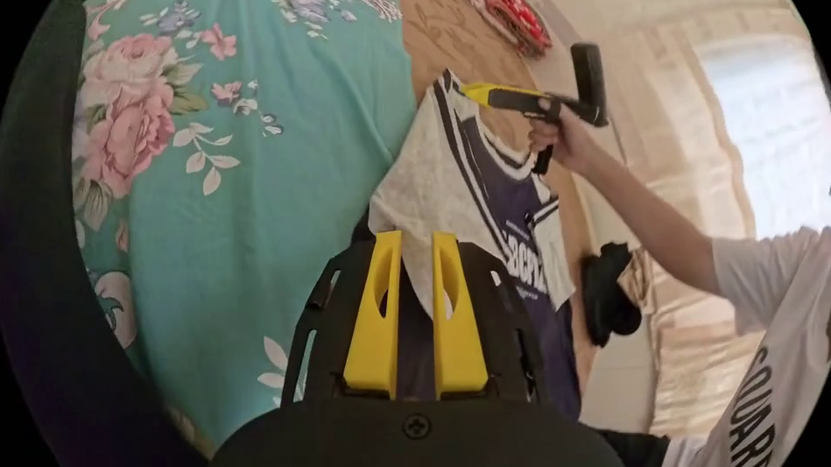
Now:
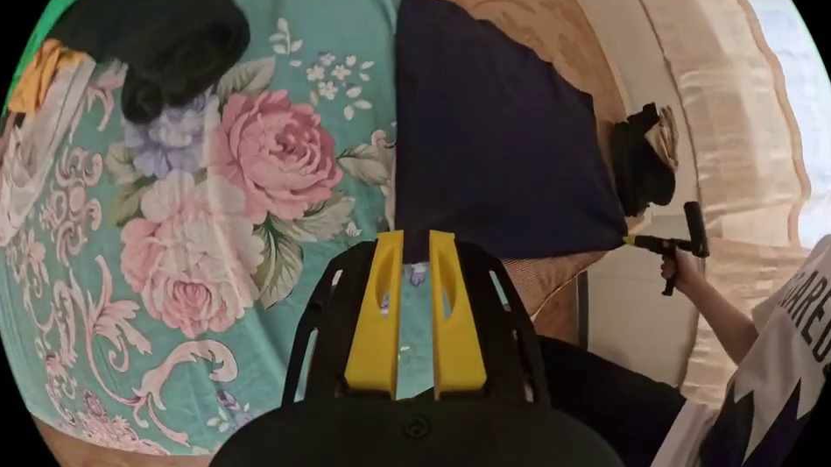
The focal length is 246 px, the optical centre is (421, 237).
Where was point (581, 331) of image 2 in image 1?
hidden
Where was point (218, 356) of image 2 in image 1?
out of view
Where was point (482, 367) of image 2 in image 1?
on the gripper
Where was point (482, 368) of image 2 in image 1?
on the gripper
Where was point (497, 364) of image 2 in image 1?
on the gripper
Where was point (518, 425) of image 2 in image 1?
on the gripper
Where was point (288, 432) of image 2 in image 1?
on the gripper
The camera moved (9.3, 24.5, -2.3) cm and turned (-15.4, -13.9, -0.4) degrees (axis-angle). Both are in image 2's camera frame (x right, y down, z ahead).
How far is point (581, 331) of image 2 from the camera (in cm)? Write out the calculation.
Match in image 1: hidden, so can't triangulate
Estimated depth ~ 130.7 cm
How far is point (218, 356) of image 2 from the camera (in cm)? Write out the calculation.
Match in image 1: out of view, so can't triangulate
Estimated depth ~ 15.3 cm
